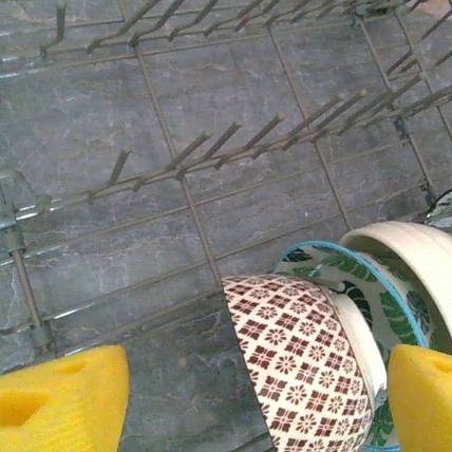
Query: Tell me whether the dish rack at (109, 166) or the brown-patterned bowl at (313, 388) is closer to the end effector's fingertips. Answer in a sentence.
Result: The hand is nearer to either the dish rack or the brown-patterned bowl at (313, 388), and that one is the brown-patterned bowl.
